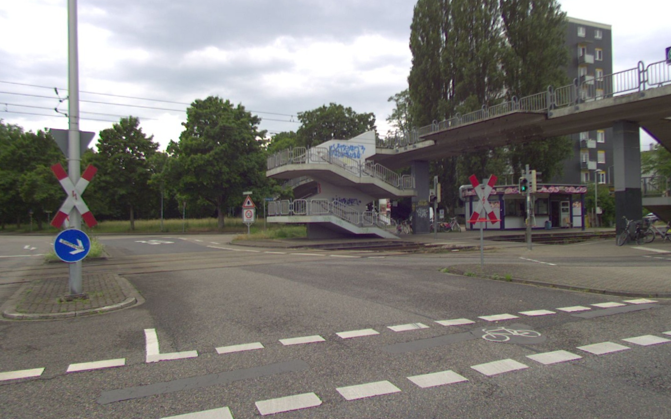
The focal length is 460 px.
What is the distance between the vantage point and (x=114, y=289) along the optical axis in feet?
32.0

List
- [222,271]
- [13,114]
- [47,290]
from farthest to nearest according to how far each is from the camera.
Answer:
[13,114], [222,271], [47,290]

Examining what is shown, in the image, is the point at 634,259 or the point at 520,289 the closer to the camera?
the point at 520,289

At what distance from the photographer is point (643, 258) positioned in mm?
14647

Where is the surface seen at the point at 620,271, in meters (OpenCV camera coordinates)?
(6.68, 1.41, 10.96)

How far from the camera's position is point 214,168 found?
45.2 meters

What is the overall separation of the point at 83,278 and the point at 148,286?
9.35ft

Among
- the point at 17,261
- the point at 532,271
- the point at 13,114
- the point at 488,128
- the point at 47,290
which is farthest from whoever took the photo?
the point at 488,128

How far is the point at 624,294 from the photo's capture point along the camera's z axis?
7840 millimetres

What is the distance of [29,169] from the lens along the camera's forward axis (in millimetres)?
61372

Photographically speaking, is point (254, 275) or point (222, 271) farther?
point (222, 271)

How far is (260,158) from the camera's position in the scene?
152 feet

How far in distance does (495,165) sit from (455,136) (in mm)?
31500

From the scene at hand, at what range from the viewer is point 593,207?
125 feet

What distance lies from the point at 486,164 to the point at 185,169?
115ft

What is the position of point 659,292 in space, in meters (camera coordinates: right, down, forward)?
(5.33, 1.34, 7.70)

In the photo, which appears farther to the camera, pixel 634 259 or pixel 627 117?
pixel 627 117

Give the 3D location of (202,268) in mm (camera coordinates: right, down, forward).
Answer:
(-4442, 1909, 15416)

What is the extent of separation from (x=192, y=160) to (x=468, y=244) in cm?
2704

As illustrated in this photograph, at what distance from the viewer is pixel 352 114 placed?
60.5 meters

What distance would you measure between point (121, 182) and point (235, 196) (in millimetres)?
11991

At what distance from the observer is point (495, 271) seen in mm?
10910

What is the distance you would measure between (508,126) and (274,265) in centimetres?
1416
